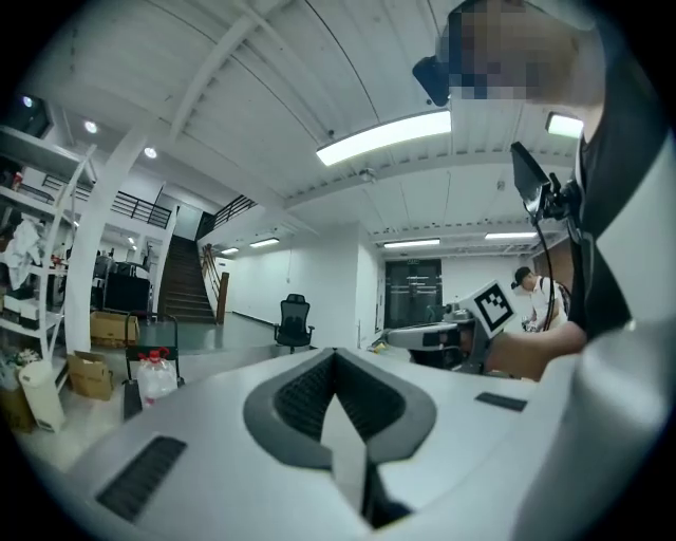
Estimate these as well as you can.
What's the distance from my viewpoint to point (461, 168)?
A: 143 cm
B: 333 cm
C: 94 cm
D: 218 cm
A
How far is point (201, 243) from me, looking through this camera?
A: 542 cm
B: 847 cm
A
which is deeper point (463, 284) or point (299, 130)
A: point (299, 130)
B: point (463, 284)
B
Tell me the distance from the viewpoint to point (463, 287).
A: 420 cm
B: 275 cm
A
